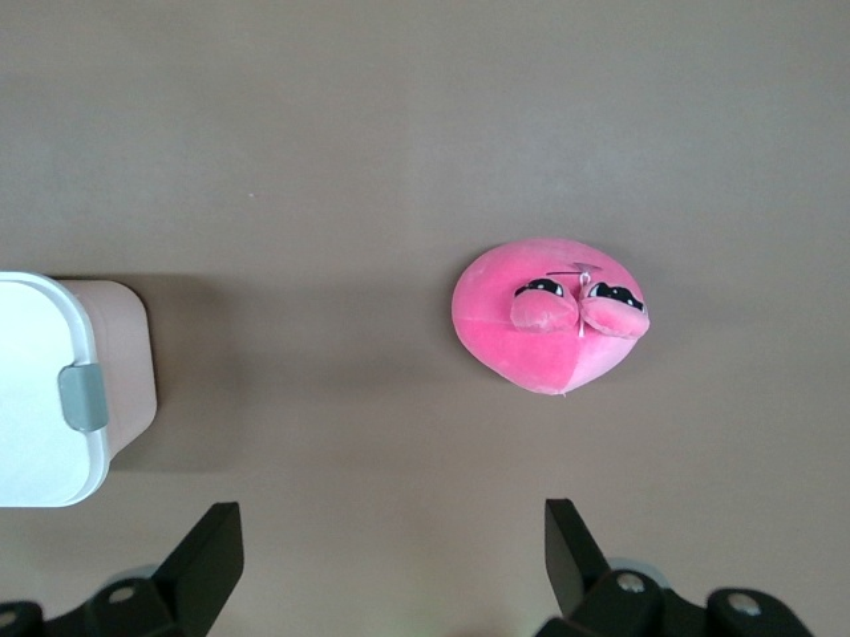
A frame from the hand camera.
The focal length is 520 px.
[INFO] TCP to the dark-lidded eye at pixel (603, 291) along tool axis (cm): 26
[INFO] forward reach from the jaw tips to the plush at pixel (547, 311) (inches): 9
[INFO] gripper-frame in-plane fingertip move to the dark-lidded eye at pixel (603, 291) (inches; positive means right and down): 6, -2
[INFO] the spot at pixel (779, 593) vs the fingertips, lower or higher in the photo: lower
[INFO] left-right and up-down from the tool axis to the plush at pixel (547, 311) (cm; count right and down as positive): 10, -4
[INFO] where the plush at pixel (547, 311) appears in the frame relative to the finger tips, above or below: above
